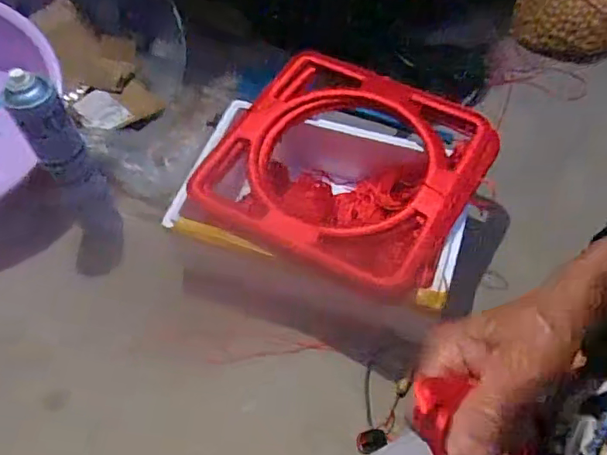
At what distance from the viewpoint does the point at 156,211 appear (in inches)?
37.80

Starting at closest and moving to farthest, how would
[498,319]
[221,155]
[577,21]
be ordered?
1. [498,319]
2. [221,155]
3. [577,21]

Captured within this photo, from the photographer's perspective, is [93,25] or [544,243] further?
[93,25]

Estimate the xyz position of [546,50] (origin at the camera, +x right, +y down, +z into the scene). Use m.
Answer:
(0.493, -0.358, 1.100)

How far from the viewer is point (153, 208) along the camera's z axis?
96.4 centimetres

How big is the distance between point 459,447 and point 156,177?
74.1cm

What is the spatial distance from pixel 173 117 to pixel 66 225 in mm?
262

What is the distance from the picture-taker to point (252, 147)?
2.694 ft

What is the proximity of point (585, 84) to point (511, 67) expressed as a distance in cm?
14.4

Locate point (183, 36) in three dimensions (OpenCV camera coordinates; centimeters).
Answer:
(-24.0, -38.3, 110.3)

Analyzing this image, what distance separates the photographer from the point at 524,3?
1.095 m

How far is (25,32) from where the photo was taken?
37.46 inches

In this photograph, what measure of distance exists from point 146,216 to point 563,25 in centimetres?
87.9

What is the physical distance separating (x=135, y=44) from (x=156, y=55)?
0.048 meters

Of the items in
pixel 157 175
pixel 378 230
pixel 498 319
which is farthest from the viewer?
pixel 157 175

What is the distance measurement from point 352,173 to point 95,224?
0.445 metres

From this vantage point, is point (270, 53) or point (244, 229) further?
point (270, 53)

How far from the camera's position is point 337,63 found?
901 millimetres

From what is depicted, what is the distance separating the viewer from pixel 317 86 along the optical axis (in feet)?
2.860

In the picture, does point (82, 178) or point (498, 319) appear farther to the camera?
point (82, 178)

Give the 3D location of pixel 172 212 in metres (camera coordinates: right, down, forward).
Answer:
(-0.190, -0.022, 0.794)

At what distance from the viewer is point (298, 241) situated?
2.380ft

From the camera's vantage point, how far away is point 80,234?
3.043 feet
